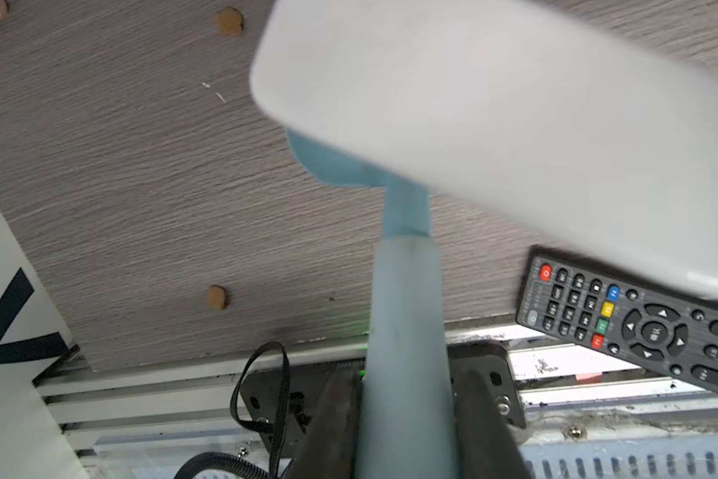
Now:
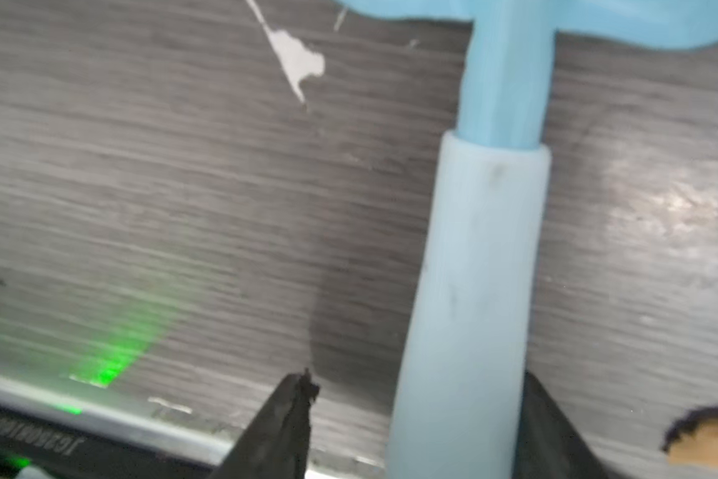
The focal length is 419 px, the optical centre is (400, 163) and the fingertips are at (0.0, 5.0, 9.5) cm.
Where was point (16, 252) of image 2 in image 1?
[336, 284]
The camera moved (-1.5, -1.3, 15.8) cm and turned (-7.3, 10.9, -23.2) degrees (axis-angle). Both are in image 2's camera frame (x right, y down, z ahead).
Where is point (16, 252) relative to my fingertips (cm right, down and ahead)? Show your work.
Match in image 1: (336, 284)
Lens distortion: small
Corrected for the turn = (336, 284) rotated by (7.3, -10.9, 23.2) degrees = (221, 182)
Disparity in x = 221 - 16 = 205 px
Pixels from centre = 221 - 400 = -179 px
Depth = (focal length × move right - pixels from centre × move ahead) / disparity = (419 × (-1.5) - (-179) × 15.8) / 205 = (-628.5 - (-2828.2)) / 205 = 2199.7 / 205 = 10.7 cm
Right of the camera ≈ -9.8 cm
Down from the camera ≈ 2.1 cm
From the fingertips = (right, down, depth) - fingertips = (-9.8, 2.1, 10.7) - (0.0, 5.0, 9.5) = (-9.8, -2.9, 1.2) cm
Is that point where the fingertips would close? no
